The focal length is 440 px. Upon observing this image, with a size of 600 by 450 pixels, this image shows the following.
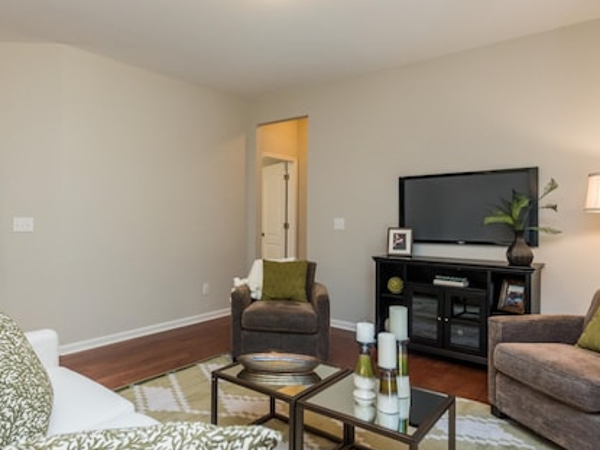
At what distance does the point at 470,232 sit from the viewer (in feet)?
12.4

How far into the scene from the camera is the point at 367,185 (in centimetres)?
434

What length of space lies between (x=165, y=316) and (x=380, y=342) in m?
3.09

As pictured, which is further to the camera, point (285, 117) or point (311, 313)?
point (285, 117)

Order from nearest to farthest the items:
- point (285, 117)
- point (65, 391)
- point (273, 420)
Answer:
1. point (65, 391)
2. point (273, 420)
3. point (285, 117)

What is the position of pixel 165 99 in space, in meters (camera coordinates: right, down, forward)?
(-1.34, -1.25, 4.23)

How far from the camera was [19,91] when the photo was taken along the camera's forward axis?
328cm

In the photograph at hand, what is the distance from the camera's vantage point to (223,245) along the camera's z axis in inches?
194

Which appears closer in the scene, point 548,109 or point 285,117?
point 548,109

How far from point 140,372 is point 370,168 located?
9.00ft

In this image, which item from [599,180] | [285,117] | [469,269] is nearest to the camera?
[599,180]

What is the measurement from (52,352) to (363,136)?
11.0 feet

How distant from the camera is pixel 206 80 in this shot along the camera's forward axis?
440 cm

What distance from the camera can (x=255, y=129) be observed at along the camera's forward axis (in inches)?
205

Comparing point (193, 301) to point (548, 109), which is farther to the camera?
point (193, 301)

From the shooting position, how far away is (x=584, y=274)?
133 inches

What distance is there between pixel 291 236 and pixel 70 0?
4.21 metres

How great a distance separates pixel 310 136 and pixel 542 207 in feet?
7.37

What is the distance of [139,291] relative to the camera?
4009 mm

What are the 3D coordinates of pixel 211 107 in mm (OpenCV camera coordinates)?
(-983, -1286, 4742)

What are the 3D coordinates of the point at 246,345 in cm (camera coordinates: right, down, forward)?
(-41, 90, 324)

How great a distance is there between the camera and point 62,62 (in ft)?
11.0

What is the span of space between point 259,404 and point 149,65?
3.09 meters
